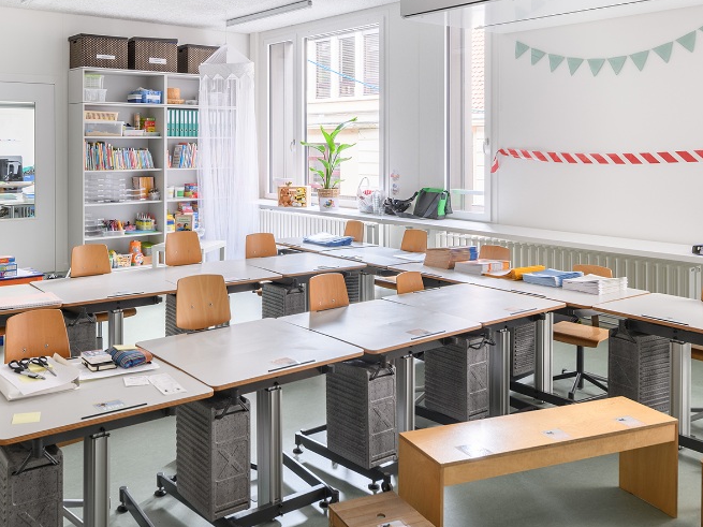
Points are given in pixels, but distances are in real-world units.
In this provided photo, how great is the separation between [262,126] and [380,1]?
9.33 feet

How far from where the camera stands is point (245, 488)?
143 inches

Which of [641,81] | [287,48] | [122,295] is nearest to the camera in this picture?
[122,295]

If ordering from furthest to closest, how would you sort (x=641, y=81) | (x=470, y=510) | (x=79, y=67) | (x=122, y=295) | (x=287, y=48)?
(x=287, y=48) → (x=79, y=67) → (x=641, y=81) → (x=122, y=295) → (x=470, y=510)

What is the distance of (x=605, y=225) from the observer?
7451 mm

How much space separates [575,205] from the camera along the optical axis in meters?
7.66

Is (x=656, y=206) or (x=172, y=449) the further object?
(x=656, y=206)

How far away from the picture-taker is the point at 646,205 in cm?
713

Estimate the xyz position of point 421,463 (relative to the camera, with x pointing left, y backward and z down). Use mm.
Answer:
(-284, -3405, 817)

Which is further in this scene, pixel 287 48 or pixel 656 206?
pixel 287 48

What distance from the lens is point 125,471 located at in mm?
4263

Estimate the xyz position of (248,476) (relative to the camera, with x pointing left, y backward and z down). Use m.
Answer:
(0.46, -3.62, 0.94)

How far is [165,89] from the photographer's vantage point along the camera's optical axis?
31.4 feet

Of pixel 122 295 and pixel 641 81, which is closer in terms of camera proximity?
pixel 122 295

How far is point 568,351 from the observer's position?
7.00 metres

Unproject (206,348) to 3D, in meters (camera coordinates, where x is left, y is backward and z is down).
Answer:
(0.71, -3.99, 0.41)

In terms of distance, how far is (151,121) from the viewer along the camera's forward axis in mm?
9667

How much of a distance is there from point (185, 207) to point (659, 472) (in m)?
7.12

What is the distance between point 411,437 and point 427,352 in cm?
164

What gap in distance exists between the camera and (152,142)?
32.5ft

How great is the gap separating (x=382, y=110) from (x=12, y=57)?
4100 millimetres

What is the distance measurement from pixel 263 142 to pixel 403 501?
835 centimetres

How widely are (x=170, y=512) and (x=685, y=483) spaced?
2584 mm
